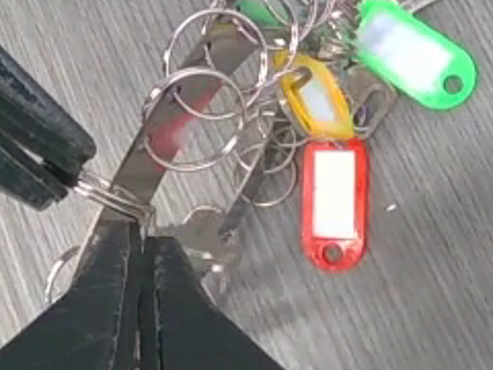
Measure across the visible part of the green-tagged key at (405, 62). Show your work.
Real size ≈ 2.1 cm
Endpoints: (391, 84), (430, 28)
Size in the image = sqrt((430 - 391)^2 + (84 - 28)^2) = 68 px
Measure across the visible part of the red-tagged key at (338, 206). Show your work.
Real size ≈ 2.1 cm
Endpoints: (302, 206), (366, 206)
Size in the image = 366 - 302 = 64 px
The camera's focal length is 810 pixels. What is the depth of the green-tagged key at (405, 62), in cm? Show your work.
Distance from the camera = focal length * real size / size in the image = 810 * 2.1 / 68 = 25.0 cm
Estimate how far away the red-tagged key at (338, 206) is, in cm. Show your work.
Distance from the camera = focal length * real size / size in the image = 810 * 2.1 / 64 = 26.6 cm
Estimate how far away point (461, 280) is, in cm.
26.0
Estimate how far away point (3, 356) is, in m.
0.089
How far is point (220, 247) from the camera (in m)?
0.286
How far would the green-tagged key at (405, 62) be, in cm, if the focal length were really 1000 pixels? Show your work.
Distance from the camera = focal length * real size / size in the image = 1000 * 2.1 / 68 = 30.9 cm
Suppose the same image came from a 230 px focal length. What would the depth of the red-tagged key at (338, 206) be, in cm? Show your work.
Distance from the camera = focal length * real size / size in the image = 230 * 2.1 / 64 = 7.5 cm
